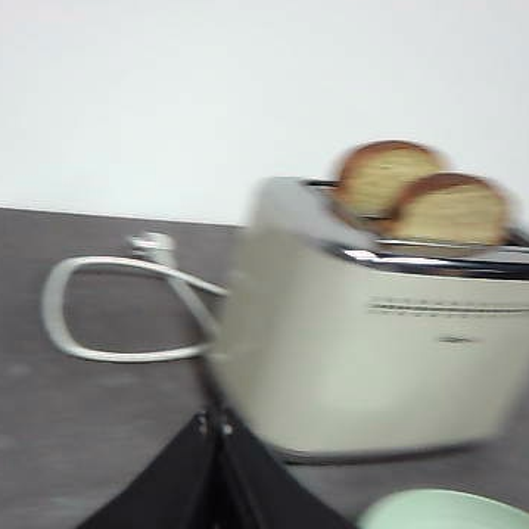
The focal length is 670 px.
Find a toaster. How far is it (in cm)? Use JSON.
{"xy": [361, 344], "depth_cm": 44.1}
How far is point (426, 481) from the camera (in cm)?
52.3
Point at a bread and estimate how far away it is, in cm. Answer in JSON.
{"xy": [377, 168], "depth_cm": 50.6}
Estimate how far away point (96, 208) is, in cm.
86.2
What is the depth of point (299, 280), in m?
0.44
